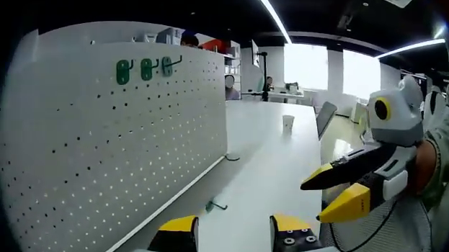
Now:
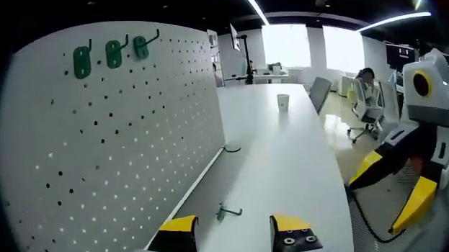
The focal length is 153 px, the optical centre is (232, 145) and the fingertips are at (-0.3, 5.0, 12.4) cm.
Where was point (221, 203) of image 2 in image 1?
[212, 198]
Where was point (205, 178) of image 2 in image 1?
[201, 180]
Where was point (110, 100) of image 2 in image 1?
[140, 104]
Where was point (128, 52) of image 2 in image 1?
[157, 69]
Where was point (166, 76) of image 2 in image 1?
[184, 91]
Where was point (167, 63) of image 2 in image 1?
[186, 80]
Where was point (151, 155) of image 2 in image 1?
[156, 155]
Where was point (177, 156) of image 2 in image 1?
[176, 159]
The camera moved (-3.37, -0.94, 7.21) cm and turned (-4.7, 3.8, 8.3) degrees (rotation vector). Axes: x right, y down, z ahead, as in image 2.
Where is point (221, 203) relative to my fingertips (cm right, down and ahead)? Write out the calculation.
In image 1: (212, 198)
Lens distortion: small
Corrected for the turn = (212, 198) rotated by (4.7, -3.8, -8.3) degrees = (209, 188)
Shift in y = 188 − 203 = -15 px
Pixels from centre = 188 − 145 = 43 px
Depth = (focal length × move down − pixels from centre × move ahead) ÷ shift = (153 × (-0.94) − 43 × 7.21) ÷ (-15) = (-143.82 − 310.03) ÷ (-15) = -453.85 ÷ (-15) = 30.3 cm
Right of the camera ≈ -2.3 cm
Down from the camera ≈ 12.0 cm
Offset = (right, down, depth) − fingertips = (-2.3, 12.0, 30.3) − (-0.3, 5.0, 12.4) = (-2.0, 7.0, 17.9) cm
Between the fingers? no
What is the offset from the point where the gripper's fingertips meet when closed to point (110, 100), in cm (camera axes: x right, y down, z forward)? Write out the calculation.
In image 1: (140, 104)
Lens distortion: too large to triangulate
Depth by eye ≈ 14.8 cm
Right of the camera ≈ -16.1 cm
Down from the camera ≈ -6.0 cm
Offset = (right, down, depth) − fingertips = (-16.1, -6.0, 14.8) − (-0.3, 5.0, 12.4) = (-15.8, -11.0, 2.4) cm
Between the fingers? no
